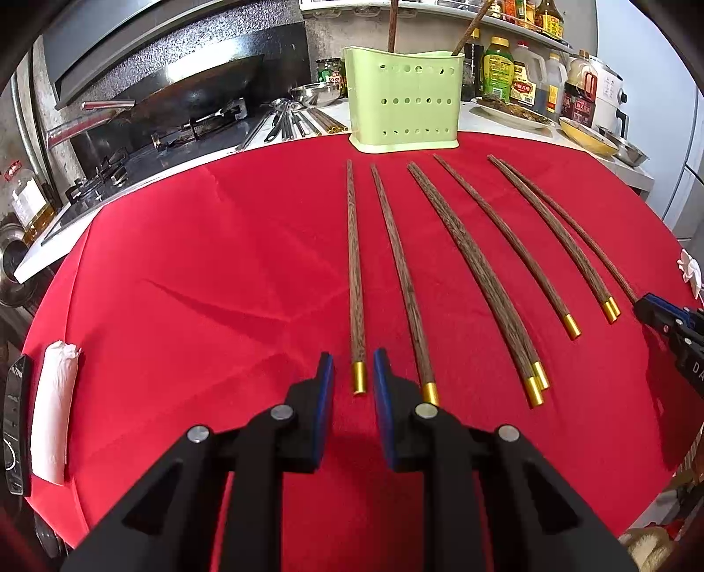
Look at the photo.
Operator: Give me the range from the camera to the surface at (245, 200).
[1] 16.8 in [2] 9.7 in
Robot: 2
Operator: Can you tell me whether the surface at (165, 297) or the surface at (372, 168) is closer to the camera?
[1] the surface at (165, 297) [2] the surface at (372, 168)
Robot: 1
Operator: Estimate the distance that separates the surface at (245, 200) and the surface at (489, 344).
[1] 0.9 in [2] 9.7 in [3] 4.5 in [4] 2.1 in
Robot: 2
